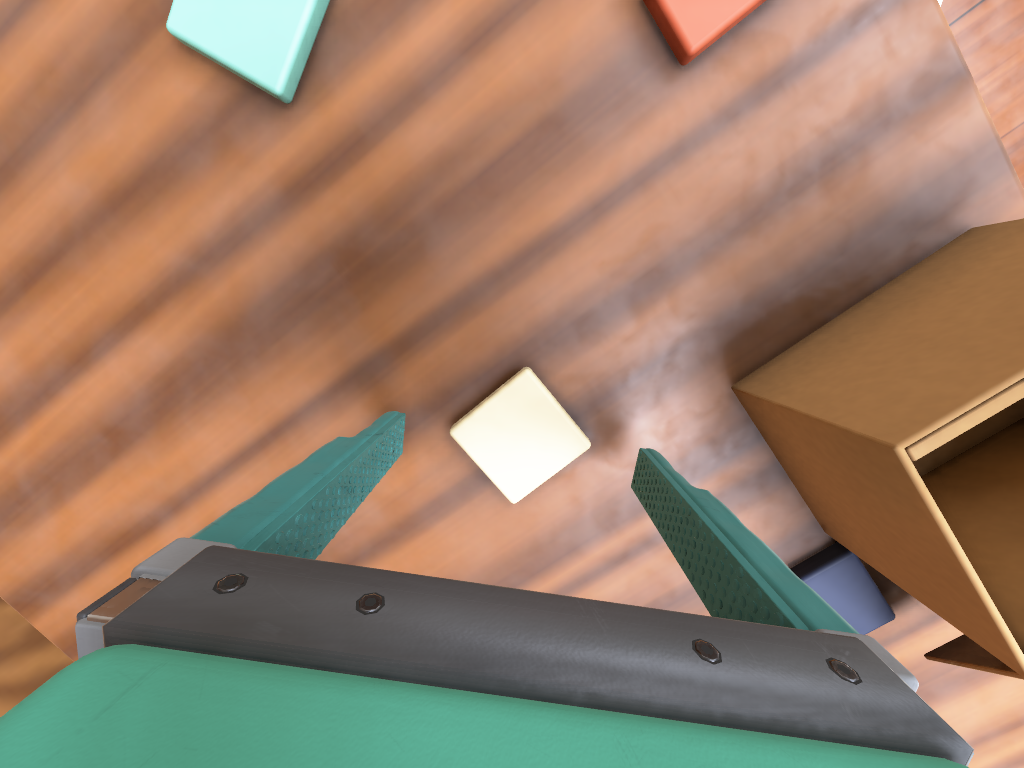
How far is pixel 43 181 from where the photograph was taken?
20.7 cm

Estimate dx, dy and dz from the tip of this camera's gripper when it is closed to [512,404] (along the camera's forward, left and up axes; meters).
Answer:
(0.010, 0.004, 0.025)

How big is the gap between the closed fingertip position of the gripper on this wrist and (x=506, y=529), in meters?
0.071

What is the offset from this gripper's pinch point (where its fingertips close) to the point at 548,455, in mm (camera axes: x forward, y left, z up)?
(15, -17, -6)

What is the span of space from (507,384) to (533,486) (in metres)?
0.065

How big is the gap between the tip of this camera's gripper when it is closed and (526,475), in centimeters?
2.6

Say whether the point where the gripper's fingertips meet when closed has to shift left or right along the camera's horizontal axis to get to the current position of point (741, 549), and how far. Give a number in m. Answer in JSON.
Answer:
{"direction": "right", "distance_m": 0.068}

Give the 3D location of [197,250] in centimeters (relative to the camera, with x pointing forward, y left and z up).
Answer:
(21.3, 18.1, 7.7)

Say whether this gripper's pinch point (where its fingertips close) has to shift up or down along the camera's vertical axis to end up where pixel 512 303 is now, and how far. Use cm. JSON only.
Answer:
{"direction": "up", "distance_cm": 8.4}

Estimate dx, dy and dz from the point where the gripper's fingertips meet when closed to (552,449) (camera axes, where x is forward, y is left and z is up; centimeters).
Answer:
(1.5, -2.0, -0.2)

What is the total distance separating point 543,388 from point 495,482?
6.5 cm

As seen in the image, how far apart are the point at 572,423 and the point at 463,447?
0.217 feet

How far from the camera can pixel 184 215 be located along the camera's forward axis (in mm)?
209

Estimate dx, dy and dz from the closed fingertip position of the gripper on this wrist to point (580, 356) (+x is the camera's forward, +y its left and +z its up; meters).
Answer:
(0.015, -0.037, 0.053)

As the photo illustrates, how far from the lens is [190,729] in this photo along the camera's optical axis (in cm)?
4.2

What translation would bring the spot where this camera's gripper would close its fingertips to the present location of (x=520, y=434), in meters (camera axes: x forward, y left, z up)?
(0.013, -0.001, 0.007)

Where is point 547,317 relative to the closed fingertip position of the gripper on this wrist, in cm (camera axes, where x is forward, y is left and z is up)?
(1.1, -1.6, 7.6)

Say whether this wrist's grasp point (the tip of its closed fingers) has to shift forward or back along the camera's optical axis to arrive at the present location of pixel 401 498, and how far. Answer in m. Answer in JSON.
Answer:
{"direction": "forward", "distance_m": 0.036}

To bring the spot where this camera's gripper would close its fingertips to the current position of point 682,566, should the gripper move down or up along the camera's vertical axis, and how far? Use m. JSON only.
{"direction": "down", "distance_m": 0.033}

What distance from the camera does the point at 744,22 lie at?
0.609 ft
